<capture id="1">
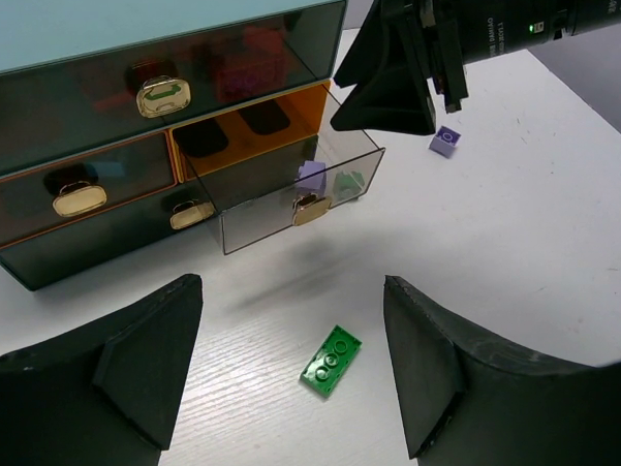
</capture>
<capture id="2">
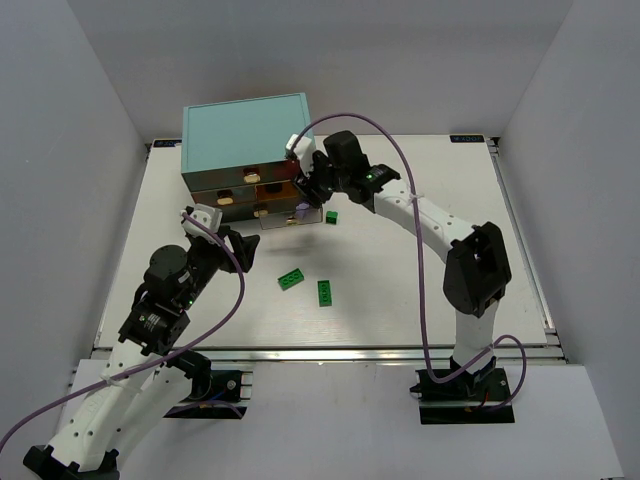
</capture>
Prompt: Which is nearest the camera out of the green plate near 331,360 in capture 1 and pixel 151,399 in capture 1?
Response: pixel 151,399 in capture 1

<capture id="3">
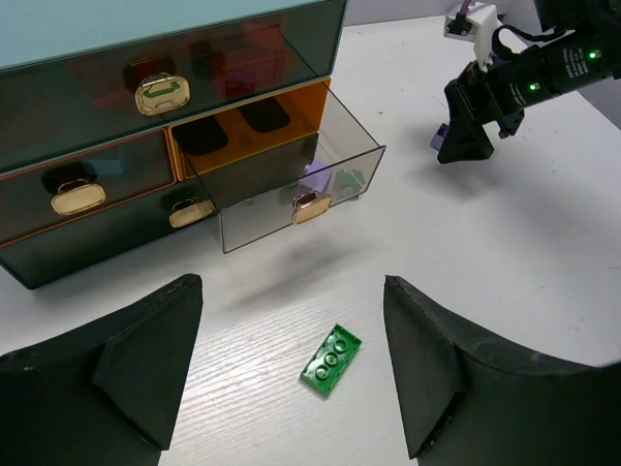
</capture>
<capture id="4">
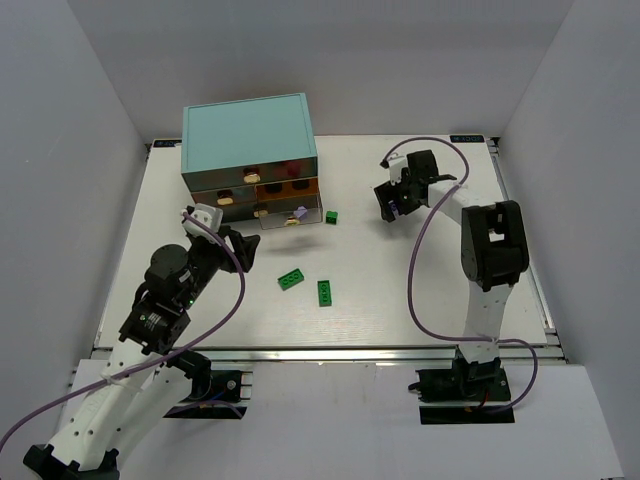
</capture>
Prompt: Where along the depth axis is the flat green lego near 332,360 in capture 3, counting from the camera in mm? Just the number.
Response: 394

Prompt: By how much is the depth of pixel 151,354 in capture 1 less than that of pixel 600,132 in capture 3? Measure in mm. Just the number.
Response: 564

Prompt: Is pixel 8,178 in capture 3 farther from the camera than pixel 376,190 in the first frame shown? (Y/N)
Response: N

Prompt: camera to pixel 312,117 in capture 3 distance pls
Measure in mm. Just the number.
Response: 442

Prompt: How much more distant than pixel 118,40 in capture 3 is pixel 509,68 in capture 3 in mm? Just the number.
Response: 184

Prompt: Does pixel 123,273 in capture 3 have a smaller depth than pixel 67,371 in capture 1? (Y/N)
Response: N

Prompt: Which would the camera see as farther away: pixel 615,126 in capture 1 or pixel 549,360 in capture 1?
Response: pixel 615,126 in capture 1

